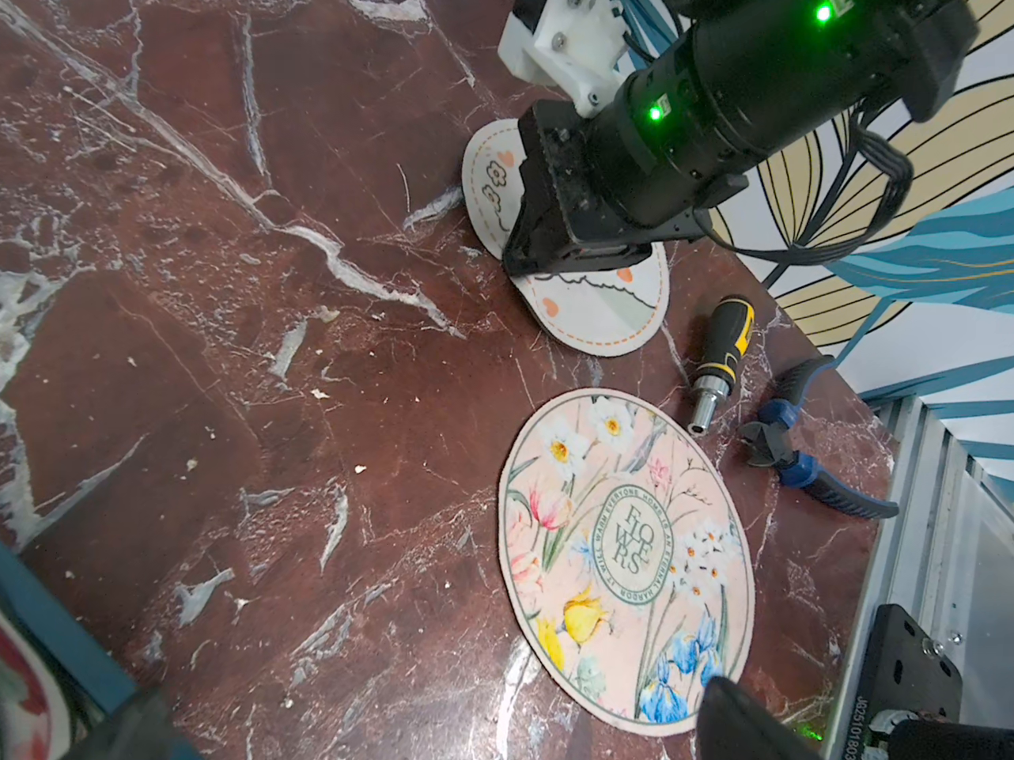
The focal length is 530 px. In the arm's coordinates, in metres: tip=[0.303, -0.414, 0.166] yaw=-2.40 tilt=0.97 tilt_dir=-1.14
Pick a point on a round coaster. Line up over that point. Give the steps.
Round coaster: at (622, 545)
Where the gripper would land: (289, 678)
Gap right in the image ≈ 0.179 m
Gap up in the image ≈ 0.062 m
Image right, in the arm's axes = (cos(yaw), sin(yaw)) = (cos(-2.40), sin(-2.40)) = (-0.737, -0.675)
Image up, in the arm's axes = (-sin(yaw), cos(yaw)) = (0.675, -0.737)
Move = gap right × image right + gap up × image up = 0.179 × (-0.737, -0.675) + 0.062 × (0.675, -0.737) = (-0.090, -0.167) m
Target = tip + move = (0.303, -0.414) + (-0.090, -0.167) = (0.213, -0.581) m
Length of the move = √((-0.090)² + (-0.167)²) = 0.190 m
Lined up before the move (within 0.02 m)? 0.190 ≥ 0.02, so no
